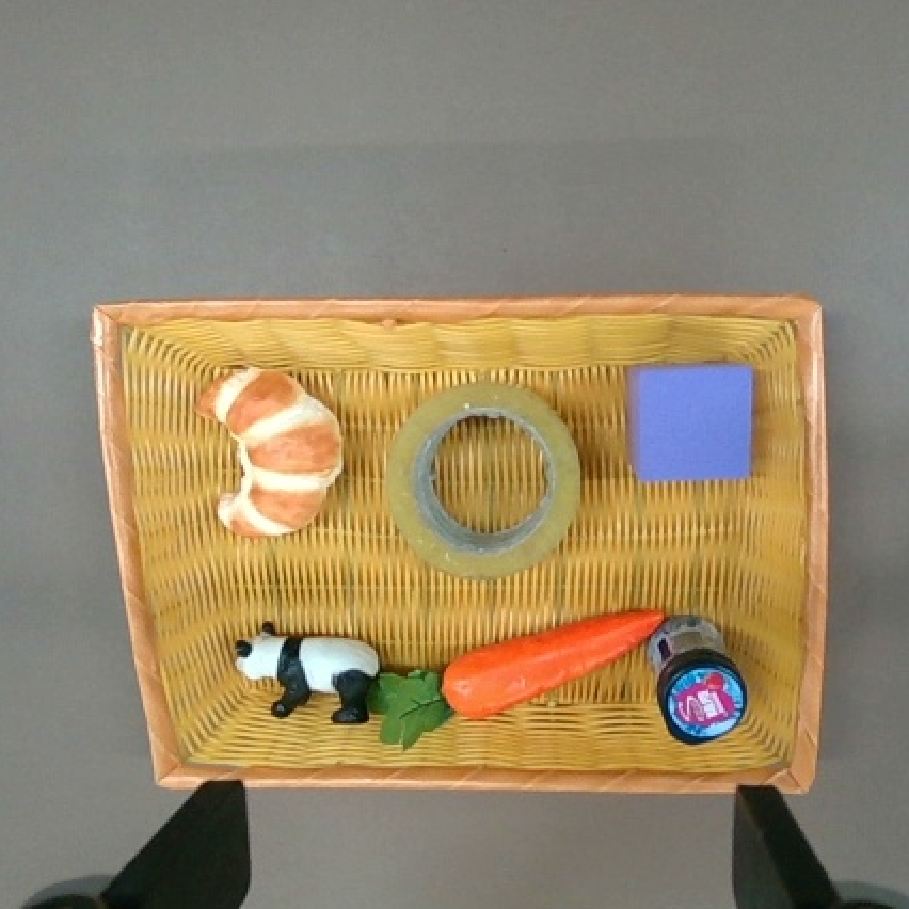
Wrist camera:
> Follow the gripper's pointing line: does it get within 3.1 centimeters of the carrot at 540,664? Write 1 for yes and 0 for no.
0
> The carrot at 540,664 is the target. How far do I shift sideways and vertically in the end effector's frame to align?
It's 0.9 centimeters right and 5.5 centimeters down.
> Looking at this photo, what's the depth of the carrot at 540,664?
50.7 centimeters from the camera.
